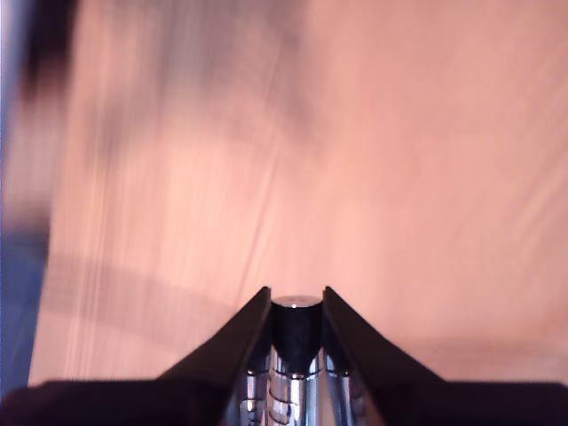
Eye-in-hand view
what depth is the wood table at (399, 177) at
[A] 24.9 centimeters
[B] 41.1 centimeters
A
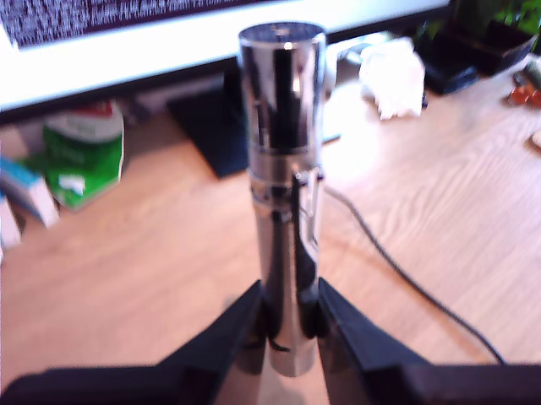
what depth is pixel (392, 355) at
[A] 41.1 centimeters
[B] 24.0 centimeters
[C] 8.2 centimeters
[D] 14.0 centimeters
C
